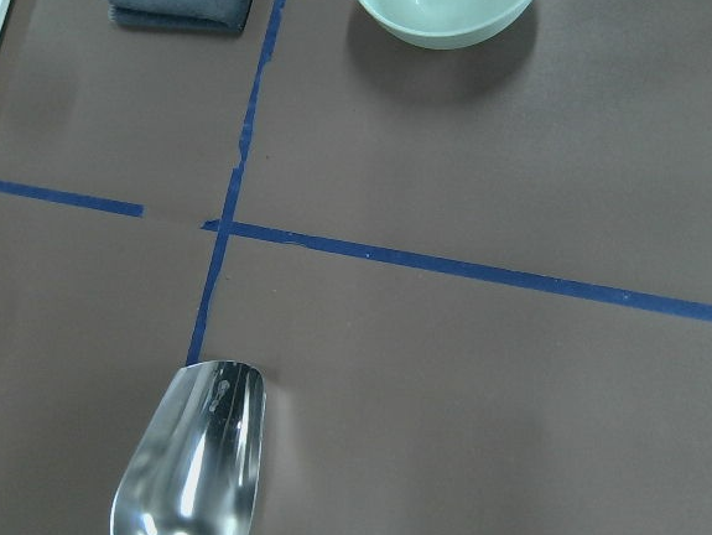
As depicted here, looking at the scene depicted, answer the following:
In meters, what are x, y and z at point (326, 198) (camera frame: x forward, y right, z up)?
(0.418, -0.022, 0.050)

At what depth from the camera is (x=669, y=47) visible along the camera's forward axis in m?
0.374

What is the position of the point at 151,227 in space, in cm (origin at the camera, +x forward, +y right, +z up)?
(45.0, -15.9, 3.1)

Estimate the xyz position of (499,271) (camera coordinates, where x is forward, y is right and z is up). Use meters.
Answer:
(0.381, 0.096, -0.003)

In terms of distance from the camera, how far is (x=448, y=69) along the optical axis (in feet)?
1.339

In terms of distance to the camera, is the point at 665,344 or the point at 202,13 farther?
the point at 202,13

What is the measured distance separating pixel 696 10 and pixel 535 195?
16.0cm

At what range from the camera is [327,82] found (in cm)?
43.0

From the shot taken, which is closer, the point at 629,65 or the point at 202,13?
the point at 629,65

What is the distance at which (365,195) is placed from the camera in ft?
1.348

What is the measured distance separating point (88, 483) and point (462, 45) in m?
0.416

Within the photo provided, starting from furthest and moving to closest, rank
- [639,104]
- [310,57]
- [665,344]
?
[310,57], [639,104], [665,344]

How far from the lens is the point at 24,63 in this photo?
0.501m

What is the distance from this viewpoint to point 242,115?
444 mm

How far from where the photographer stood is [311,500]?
0.392 metres

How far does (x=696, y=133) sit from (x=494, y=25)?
147mm

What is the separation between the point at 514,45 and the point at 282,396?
296 millimetres

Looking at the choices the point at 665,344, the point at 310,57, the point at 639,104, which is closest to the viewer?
the point at 665,344

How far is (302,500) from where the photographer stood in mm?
393

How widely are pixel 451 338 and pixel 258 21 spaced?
28.7cm

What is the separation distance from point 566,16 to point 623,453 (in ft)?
0.959

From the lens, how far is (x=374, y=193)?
410 mm

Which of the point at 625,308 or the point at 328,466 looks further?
the point at 328,466
